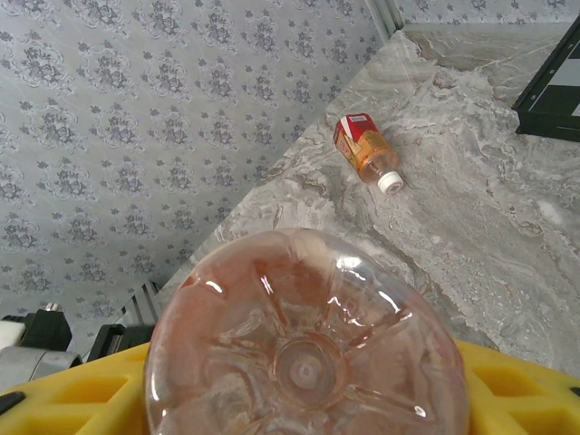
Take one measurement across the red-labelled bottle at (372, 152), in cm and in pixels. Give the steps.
Physical size ≈ 5.7 cm
Edges: (352, 167), (387, 142)
Size in pixels = √((387 - 352)² + (167 - 142)²) = 43 px
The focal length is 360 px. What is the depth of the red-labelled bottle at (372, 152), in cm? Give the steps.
Distance = focal length × physical size / size in pixels = 360 × 5.7 / 43 = 47.7 cm
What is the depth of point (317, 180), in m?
0.585
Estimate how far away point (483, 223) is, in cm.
39.2
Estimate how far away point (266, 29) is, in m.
0.623
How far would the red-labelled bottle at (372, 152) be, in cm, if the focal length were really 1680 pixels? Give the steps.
Distance = focal length × physical size / size in pixels = 1680 × 5.7 / 43 = 222.7 cm
